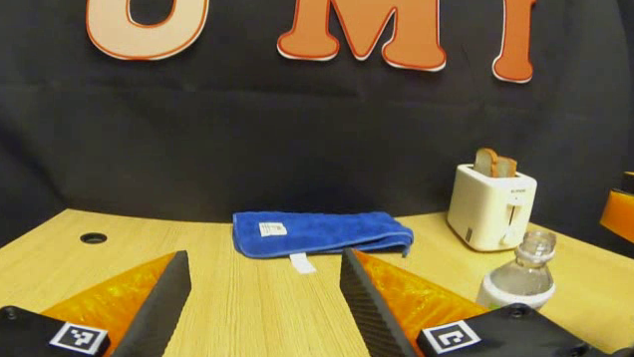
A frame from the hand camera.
Which object lies further away from the lens, the white toaster at (489, 205) or the spot at pixel (149, 287)? The white toaster at (489, 205)
What's the depth of the spot at pixel (44, 234) in this frame? (in millimeters) 472mm
The wooden table at (241, 324): more than 780mm from the lens or not? No
From this vantage point, how far off is the folded blue towel at (322, 233)? (in millimeters) 639mm
